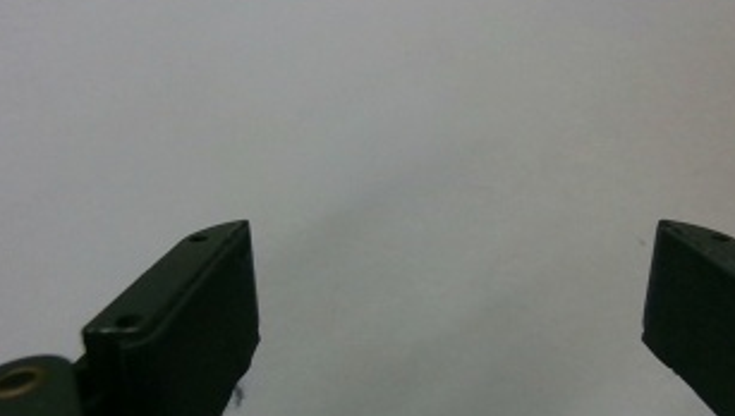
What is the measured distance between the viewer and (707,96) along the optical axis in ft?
0.702

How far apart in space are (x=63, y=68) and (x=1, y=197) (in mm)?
79

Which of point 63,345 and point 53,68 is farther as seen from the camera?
point 53,68

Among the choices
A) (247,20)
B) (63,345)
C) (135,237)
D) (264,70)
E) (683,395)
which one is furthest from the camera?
(247,20)

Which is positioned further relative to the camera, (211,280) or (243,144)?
(243,144)

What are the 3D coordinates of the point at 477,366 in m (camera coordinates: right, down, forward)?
(0.035, 0.051, 0.164)

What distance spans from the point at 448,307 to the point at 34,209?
172 mm

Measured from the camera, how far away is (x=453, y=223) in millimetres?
195

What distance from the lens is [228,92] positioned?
0.248 m

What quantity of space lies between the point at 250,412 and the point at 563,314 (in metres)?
0.107

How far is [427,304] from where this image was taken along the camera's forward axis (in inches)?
7.00

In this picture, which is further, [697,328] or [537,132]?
[537,132]

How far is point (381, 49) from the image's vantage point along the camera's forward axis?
0.254m

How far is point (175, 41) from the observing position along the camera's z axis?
0.274 metres

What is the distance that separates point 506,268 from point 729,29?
0.173m

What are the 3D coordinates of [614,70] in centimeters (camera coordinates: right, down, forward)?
(11.3, -6.3, 22.9)

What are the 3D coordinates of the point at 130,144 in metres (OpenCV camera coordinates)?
(-0.103, -0.028, 0.236)

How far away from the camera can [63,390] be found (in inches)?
2.49

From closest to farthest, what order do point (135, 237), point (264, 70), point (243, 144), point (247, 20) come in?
1. point (135, 237)
2. point (243, 144)
3. point (264, 70)
4. point (247, 20)

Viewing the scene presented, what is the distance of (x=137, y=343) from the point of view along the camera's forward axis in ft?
0.216

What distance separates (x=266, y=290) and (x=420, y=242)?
0.189 ft

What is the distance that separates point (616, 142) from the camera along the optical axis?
0.678 feet

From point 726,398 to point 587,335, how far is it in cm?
9.1
